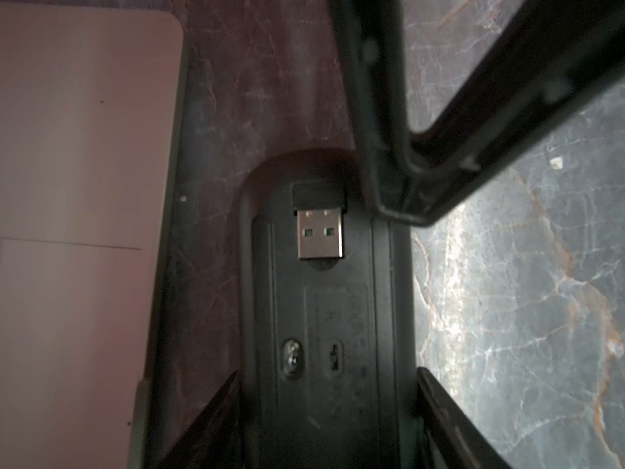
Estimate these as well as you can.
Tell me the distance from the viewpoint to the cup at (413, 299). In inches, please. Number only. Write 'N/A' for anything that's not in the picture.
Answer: N/A
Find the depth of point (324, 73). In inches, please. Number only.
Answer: 4.2
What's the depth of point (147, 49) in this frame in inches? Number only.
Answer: 4.1
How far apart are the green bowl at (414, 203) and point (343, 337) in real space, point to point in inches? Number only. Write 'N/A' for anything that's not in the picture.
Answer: N/A
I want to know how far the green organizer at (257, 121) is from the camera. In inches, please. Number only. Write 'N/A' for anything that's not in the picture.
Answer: N/A
